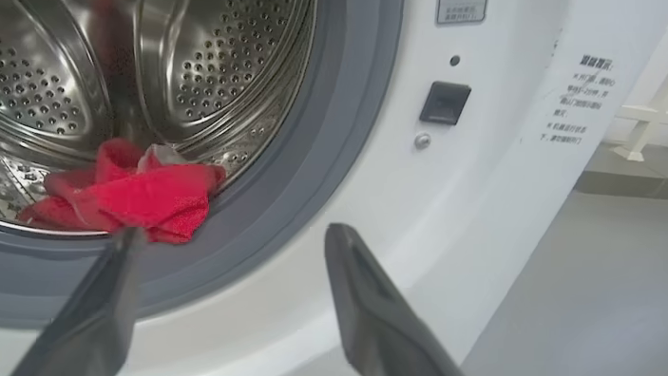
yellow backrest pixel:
yellow backrest not visible
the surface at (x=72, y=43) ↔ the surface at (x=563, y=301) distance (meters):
0.975
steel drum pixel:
(x=5, y=23)
